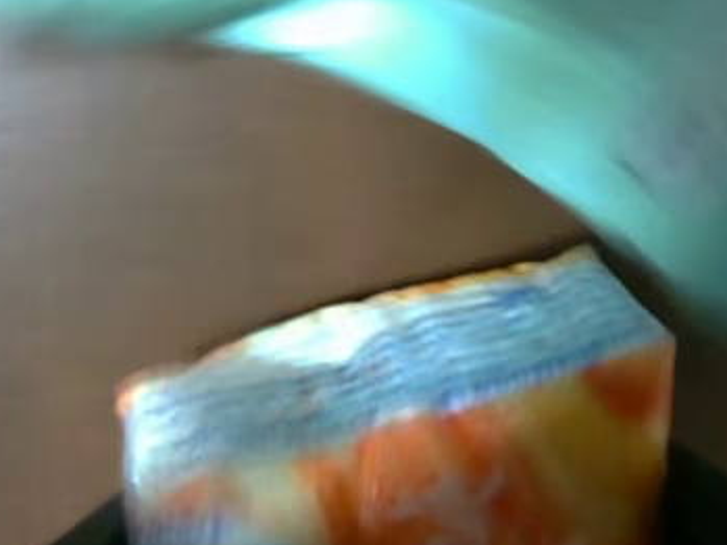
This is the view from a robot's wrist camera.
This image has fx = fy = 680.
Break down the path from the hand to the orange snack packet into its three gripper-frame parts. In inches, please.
0.0 inches left, then 0.7 inches up, then 0.4 inches back
